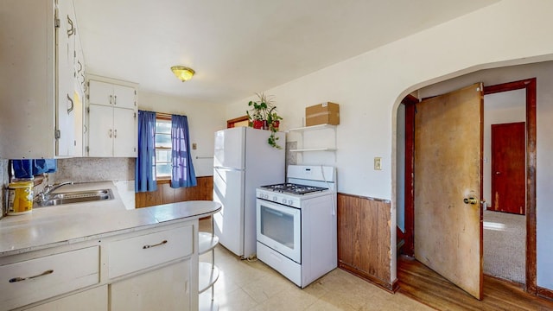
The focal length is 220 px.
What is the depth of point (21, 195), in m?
1.478
